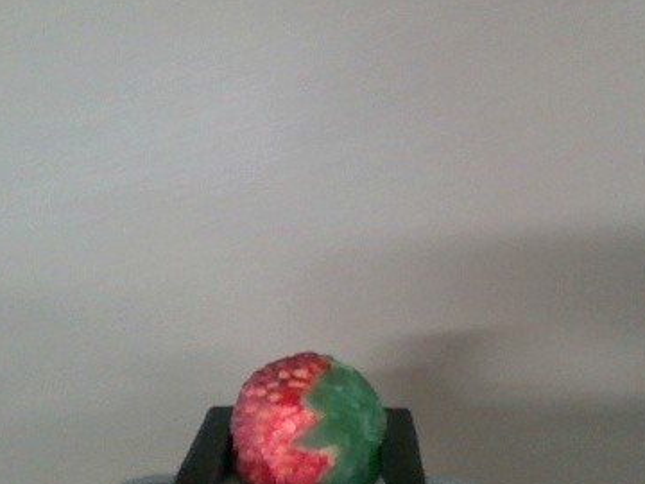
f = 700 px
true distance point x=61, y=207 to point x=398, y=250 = 4.4 inches.
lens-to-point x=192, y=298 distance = 8.9 inches.
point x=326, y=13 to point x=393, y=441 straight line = 5.1 inches.
